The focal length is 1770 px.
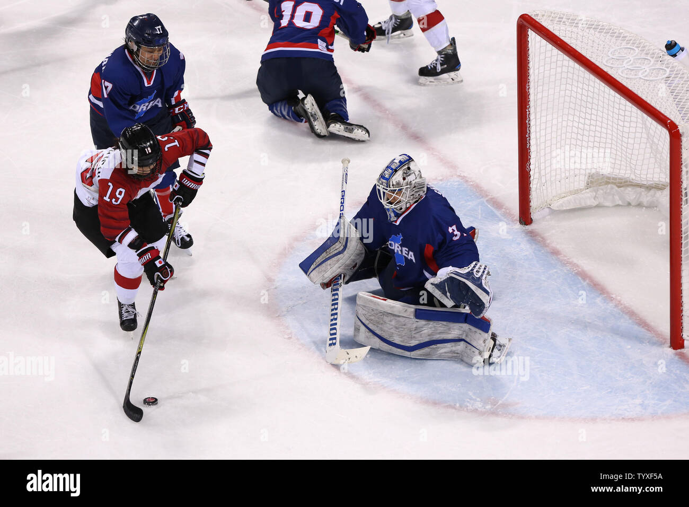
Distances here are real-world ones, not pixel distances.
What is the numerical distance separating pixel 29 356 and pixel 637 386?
2.64 m

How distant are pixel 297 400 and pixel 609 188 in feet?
9.63

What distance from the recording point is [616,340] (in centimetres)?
774

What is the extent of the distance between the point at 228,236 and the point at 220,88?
10.1 ft

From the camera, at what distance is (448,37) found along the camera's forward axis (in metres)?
12.1

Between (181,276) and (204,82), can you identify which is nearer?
(181,276)

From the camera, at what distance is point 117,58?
8406 mm

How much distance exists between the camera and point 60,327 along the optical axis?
26.7 ft

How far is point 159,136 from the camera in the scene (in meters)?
7.98

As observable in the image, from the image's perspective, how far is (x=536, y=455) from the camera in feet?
21.7

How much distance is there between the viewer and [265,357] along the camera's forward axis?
7.71 metres

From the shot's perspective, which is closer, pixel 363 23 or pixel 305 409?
pixel 305 409

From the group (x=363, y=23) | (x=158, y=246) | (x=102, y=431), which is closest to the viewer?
(x=102, y=431)

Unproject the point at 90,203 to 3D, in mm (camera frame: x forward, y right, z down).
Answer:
(7578, -1089, -212)

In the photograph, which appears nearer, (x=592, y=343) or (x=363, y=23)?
(x=592, y=343)

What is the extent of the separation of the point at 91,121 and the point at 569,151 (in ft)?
8.35

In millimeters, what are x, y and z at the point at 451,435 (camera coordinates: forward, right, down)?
(6824, 414, 701)

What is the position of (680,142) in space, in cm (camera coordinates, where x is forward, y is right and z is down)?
(695, 132, -43)

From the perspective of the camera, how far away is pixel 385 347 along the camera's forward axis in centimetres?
758

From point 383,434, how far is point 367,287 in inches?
67.6

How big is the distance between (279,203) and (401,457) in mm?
3489

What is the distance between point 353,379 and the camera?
7402 mm

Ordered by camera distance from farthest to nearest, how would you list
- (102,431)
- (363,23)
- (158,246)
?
(363,23) → (158,246) → (102,431)
